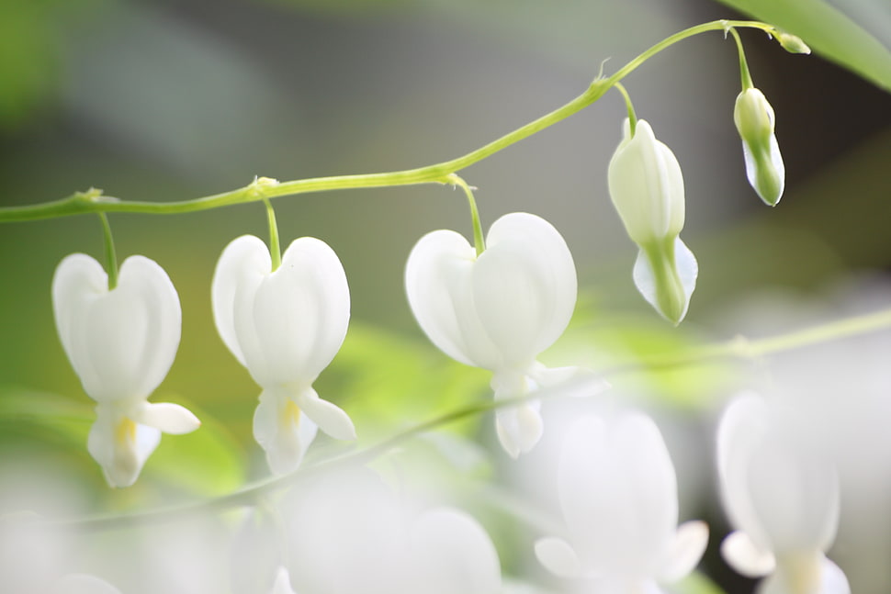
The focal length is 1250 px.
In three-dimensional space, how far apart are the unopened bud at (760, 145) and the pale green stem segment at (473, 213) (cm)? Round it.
3
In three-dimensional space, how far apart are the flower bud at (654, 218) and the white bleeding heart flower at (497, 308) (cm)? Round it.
2
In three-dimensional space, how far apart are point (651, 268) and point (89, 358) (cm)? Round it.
7
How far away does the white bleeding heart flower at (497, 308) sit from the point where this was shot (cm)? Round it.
15
